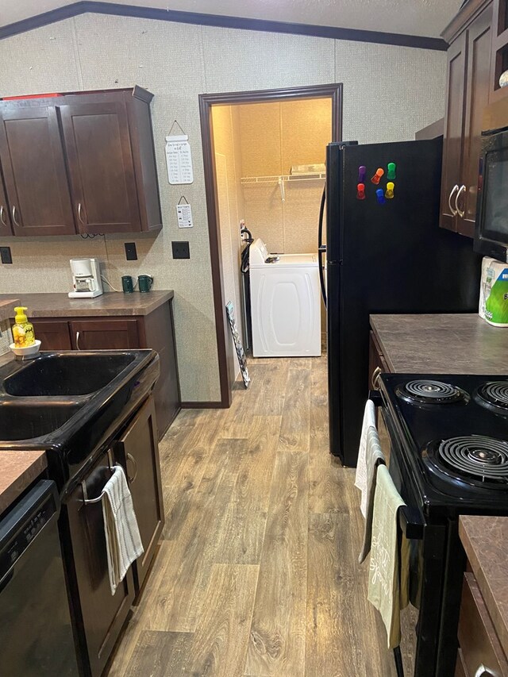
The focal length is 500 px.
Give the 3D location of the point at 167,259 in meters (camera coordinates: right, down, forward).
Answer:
(-0.59, -0.55, 3.44)

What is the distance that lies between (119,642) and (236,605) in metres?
0.44

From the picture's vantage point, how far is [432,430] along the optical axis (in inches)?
52.0

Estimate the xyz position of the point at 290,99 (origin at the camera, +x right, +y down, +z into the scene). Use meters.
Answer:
(0.23, -1.50, 3.12)

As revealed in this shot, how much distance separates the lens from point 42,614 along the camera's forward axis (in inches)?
46.2

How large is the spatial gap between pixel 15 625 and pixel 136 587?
0.85 meters

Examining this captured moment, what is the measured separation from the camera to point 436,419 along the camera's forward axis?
138 centimetres

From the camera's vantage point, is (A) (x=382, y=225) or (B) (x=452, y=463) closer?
(B) (x=452, y=463)

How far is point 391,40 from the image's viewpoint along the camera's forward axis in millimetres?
2879

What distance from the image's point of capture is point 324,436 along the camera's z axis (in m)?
3.21

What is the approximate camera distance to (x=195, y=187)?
3.31m

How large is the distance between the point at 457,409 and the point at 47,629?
122 centimetres

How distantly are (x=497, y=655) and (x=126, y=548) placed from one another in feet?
3.82

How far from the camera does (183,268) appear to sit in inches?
136

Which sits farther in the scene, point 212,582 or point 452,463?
point 212,582

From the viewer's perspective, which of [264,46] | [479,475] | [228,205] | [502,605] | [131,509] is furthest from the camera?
[228,205]

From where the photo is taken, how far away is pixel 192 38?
3.07m

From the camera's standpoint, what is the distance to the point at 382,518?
49.8 inches

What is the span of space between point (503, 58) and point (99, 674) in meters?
2.26

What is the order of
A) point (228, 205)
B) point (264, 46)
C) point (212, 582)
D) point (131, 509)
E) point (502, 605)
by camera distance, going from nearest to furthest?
point (502, 605) → point (131, 509) → point (212, 582) → point (264, 46) → point (228, 205)

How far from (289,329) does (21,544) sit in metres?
3.77

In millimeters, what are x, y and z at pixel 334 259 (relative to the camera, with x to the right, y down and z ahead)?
(419, -408, 2588)

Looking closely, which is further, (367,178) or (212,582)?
(367,178)
